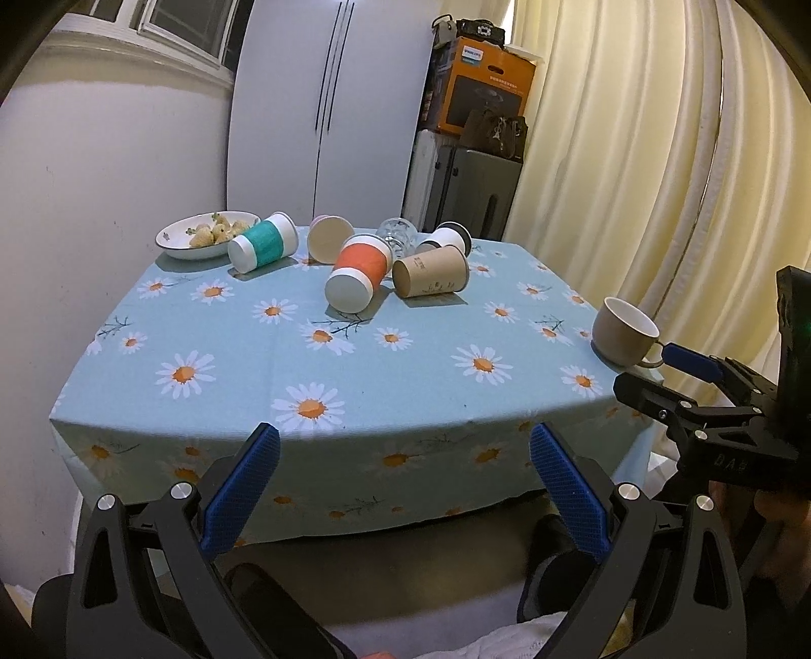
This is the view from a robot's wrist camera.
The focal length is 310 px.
Prompt: The length of the brown cup located at [437, 270] is what?
Response: 103 millimeters.

Prompt: Which is further off, the tan mug located at [623, 335] or the bowl?
Response: The bowl.

Prompt: Could you tell me the width of the brown cup located at [437, 270]?
Response: 56 millimeters.

